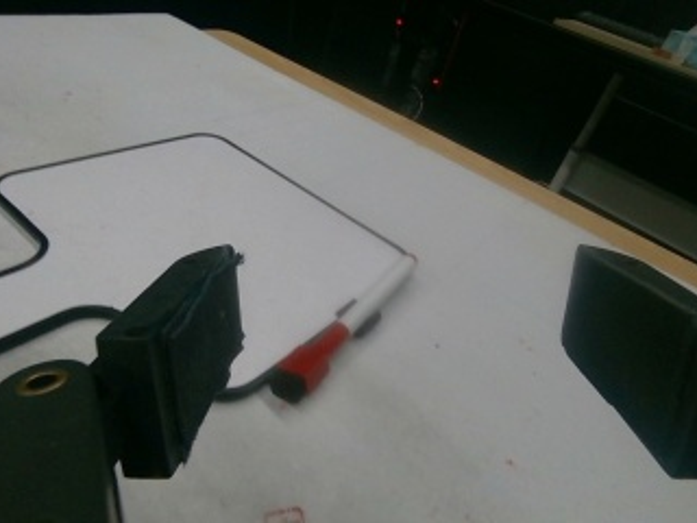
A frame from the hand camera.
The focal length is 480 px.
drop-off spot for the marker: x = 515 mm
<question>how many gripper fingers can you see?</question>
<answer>two</answer>
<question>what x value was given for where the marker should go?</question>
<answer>515 mm</answer>
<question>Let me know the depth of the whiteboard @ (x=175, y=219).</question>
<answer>Depth: 27.9 cm.</answer>
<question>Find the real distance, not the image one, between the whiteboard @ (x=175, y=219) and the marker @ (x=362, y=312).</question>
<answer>They're about 12.4 cm apart.</answer>
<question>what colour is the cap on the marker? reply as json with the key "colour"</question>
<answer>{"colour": "red"}</answer>
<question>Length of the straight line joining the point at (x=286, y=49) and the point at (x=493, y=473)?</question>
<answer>I'd say 152.2 cm.</answer>
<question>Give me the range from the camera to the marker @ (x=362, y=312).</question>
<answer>24.5 cm.</answer>
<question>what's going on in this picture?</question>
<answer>a gripper with two dark fingers is over a white tabletop, where a red and white marker lies at the edge of a whiteboard with a black border.</answer>
